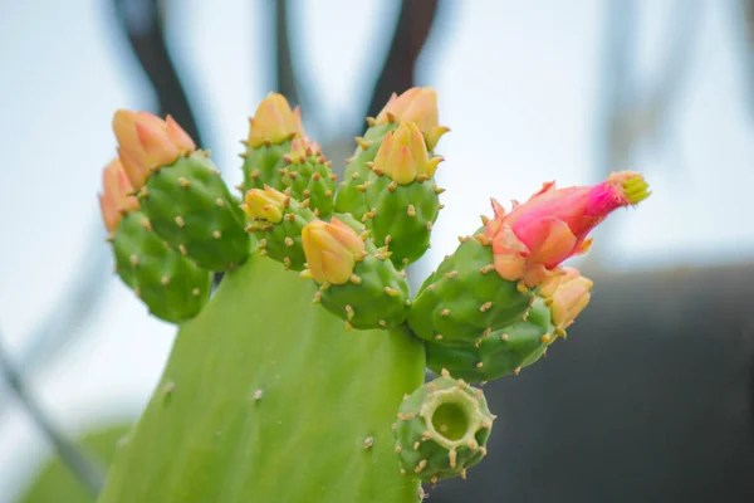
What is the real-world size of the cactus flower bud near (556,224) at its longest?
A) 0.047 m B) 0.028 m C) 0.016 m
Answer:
A
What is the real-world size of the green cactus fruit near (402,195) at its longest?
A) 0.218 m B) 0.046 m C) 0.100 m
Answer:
B
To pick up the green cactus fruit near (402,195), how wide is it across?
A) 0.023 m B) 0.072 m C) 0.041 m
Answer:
A
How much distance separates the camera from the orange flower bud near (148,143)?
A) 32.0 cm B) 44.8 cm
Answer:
B
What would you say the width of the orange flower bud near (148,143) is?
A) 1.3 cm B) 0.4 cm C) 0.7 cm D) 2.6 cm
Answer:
D
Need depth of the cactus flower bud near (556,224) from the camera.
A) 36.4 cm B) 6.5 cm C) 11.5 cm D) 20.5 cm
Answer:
A
